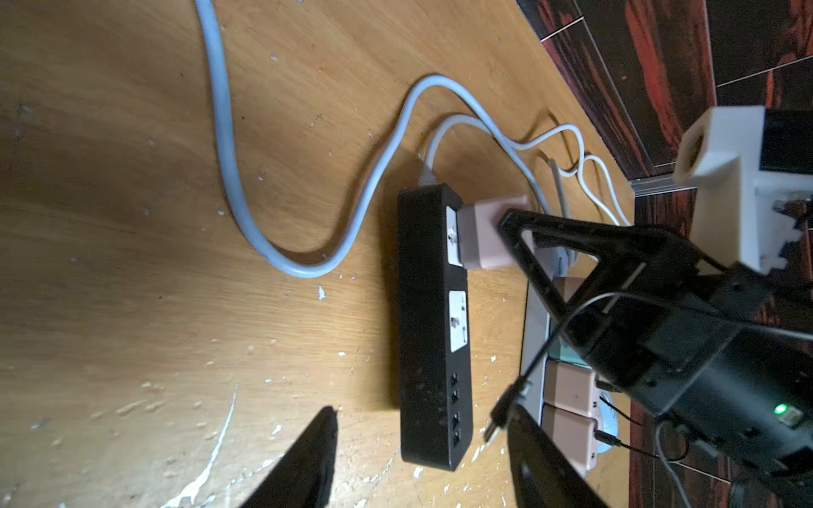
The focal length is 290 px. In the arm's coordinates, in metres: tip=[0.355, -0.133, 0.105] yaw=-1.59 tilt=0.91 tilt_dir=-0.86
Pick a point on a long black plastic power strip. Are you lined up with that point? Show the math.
Long black plastic power strip: pixel (429, 334)
Where the gripper would land, going straight down: (303, 362)
Gap right in the image ≈ 0.057 m
Gap up in the image ≈ 0.014 m
Image right, in the arm's axes = (cos(yaw), sin(yaw)) = (cos(-1.59), sin(-1.59)) = (-0.019, -1.000)
Image up, in the arm's axes = (-sin(yaw), cos(yaw)) = (1.000, -0.019)
Move = gap right × image right + gap up × image up = 0.057 × (-0.019, -1.000) + 0.014 × (1.000, -0.019) = (0.013, -0.057) m
Target = tip + move = (0.355, -0.133) + (0.013, -0.057) = (0.368, -0.190) m
Length of the move = √(0.013² + (-0.057)²) = 0.058 m
Lined up (within 0.02 m)? 0.058 ≥ 0.02, so no
